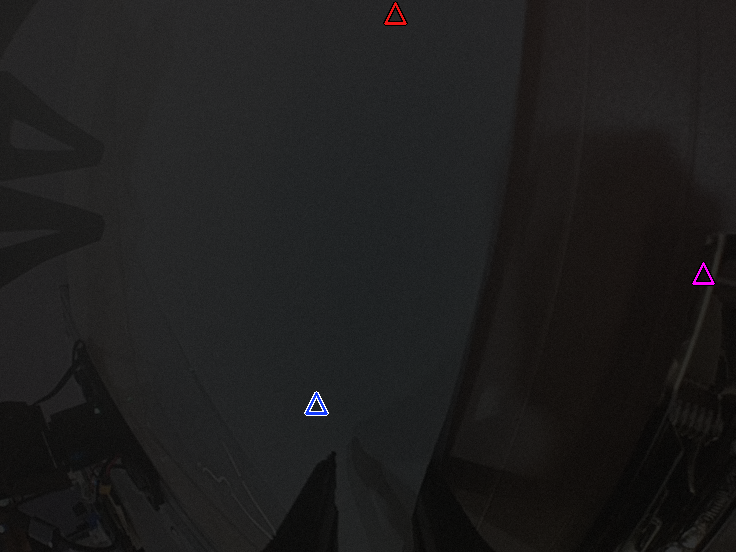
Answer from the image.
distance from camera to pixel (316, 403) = 11.4 cm
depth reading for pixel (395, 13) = 7.4 cm
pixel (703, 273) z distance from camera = 5.0 cm
